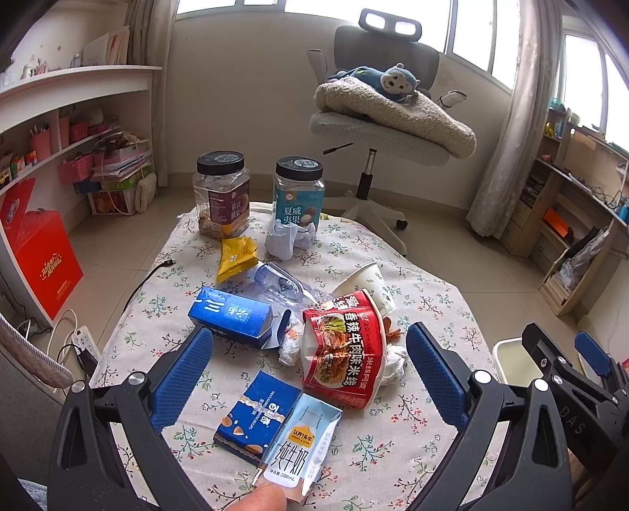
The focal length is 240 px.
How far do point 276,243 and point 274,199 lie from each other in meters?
0.107

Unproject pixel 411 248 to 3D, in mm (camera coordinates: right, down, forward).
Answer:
(485, -58, 1084)

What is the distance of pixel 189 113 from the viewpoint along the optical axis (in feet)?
3.348

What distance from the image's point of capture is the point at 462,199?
143.3 cm

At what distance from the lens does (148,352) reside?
261 mm

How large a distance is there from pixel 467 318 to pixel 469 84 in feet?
4.863

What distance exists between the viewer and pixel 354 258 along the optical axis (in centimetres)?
48.2

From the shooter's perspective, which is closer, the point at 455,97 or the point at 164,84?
the point at 455,97

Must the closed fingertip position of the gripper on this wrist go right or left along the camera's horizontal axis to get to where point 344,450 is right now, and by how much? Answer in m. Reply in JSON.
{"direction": "right", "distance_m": 0.040}

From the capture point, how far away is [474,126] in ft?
3.653

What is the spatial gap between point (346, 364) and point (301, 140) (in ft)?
4.040

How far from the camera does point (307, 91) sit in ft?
3.391

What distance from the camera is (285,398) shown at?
240 millimetres

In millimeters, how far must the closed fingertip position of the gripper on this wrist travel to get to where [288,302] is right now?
215

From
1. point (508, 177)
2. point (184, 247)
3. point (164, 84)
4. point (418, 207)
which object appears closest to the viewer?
point (184, 247)

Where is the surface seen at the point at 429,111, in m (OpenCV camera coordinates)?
(0.372, -0.461, 0.581)

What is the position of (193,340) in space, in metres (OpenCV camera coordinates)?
(-0.050, 0.035, 0.093)

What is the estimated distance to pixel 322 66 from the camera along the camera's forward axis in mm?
728

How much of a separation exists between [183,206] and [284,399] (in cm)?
114.6

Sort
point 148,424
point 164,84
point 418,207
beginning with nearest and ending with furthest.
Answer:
point 148,424 < point 164,84 < point 418,207

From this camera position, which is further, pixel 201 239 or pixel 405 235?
pixel 405 235

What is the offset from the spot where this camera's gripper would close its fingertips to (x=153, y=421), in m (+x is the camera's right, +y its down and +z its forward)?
(-0.049, 0.016, -0.078)

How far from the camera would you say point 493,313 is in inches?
31.51

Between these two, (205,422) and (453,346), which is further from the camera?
(453,346)

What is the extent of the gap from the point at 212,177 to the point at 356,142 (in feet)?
1.534

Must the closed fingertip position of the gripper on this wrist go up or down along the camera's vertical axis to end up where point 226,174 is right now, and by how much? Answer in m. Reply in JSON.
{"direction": "up", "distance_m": 0.189}

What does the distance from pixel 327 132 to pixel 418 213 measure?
1013mm
